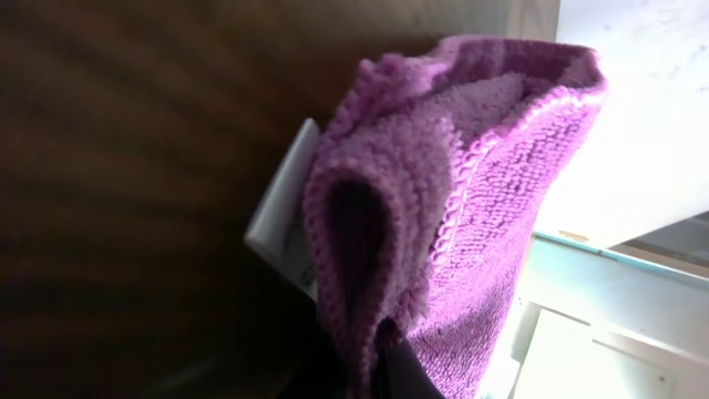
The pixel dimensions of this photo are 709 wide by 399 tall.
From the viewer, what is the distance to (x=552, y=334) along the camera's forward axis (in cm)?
309.2

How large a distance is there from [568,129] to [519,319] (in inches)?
142.21

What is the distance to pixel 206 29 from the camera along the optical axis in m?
0.046

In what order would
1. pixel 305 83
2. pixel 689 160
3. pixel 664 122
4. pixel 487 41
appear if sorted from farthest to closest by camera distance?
pixel 689 160 > pixel 664 122 > pixel 487 41 > pixel 305 83

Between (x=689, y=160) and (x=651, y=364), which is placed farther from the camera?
(x=651, y=364)

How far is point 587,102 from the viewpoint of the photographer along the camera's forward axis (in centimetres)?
9.1

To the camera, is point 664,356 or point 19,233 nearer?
point 19,233

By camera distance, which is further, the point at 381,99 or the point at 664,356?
the point at 664,356

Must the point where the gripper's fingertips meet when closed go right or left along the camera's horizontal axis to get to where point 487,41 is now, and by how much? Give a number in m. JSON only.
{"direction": "right", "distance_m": 0.038}

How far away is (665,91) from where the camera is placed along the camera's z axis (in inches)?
17.81

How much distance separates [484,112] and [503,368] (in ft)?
11.944

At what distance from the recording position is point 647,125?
548 mm

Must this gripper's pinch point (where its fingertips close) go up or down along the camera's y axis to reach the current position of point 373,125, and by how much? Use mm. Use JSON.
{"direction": "up", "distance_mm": 49}

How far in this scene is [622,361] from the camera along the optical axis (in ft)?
9.349

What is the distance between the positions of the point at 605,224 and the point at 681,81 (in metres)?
1.054

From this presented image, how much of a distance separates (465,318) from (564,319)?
3.582 meters

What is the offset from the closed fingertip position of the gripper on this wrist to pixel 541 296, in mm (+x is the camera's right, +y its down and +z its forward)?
(1536, 773, 2892)

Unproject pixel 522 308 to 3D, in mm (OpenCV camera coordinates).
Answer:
(1495, 986, 3245)

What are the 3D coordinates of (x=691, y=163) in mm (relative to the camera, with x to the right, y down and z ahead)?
(593, -64, 631)

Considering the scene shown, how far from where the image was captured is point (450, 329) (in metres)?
0.129

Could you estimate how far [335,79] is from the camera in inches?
2.85

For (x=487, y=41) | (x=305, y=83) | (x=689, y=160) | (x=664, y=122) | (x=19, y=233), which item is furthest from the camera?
(x=689, y=160)

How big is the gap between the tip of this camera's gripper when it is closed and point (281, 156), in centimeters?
5.3

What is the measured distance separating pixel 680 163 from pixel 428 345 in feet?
2.532

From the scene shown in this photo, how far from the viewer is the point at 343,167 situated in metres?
0.065

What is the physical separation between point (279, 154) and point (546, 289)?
328.9 centimetres

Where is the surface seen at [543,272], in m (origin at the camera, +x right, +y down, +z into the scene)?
(1.443, 0.560, 2.778)
